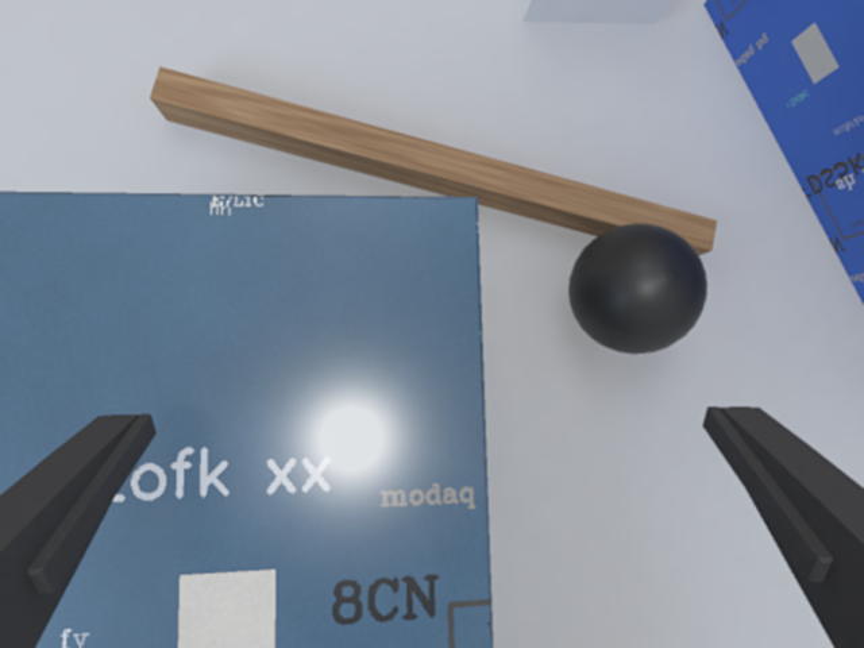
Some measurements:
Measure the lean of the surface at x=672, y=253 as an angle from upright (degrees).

67

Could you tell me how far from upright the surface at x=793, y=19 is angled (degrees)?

0

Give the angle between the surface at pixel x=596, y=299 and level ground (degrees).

62

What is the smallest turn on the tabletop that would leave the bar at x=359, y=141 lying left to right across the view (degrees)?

13

